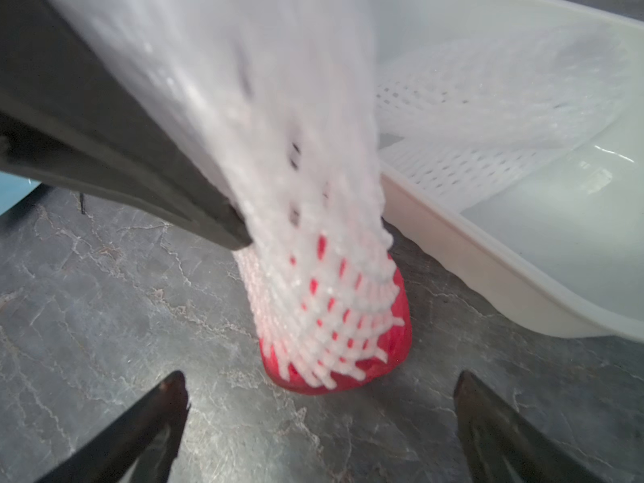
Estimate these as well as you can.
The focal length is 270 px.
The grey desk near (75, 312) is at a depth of 19.7cm.
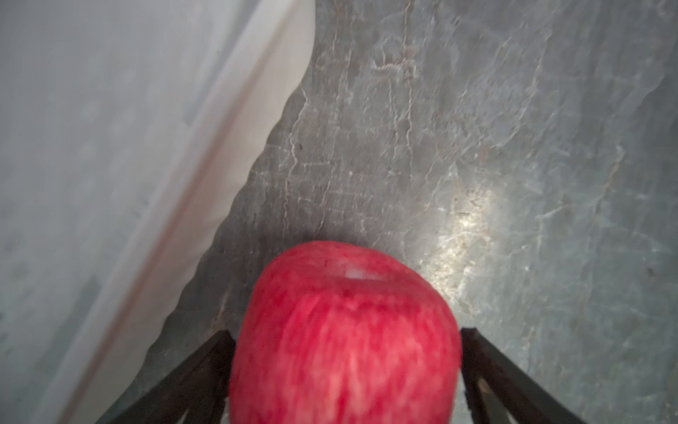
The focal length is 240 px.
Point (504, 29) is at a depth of 11.7cm.
